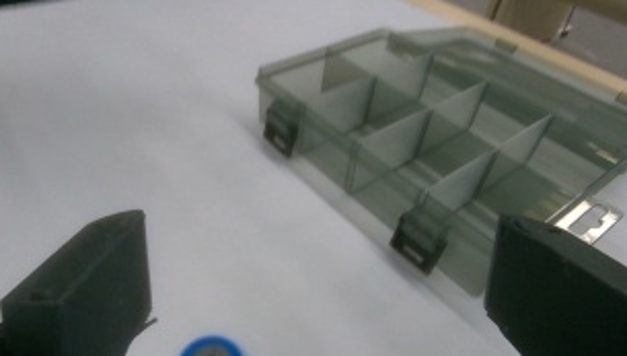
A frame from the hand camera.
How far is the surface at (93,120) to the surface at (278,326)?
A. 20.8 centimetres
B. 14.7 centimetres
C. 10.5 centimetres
A
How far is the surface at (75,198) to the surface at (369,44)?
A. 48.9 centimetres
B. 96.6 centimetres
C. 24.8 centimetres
C
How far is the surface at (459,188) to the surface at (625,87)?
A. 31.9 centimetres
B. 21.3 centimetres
A
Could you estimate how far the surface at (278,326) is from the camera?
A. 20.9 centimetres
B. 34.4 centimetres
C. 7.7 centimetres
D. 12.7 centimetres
A
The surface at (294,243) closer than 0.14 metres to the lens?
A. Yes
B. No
B
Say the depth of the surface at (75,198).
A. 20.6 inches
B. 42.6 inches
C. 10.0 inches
C
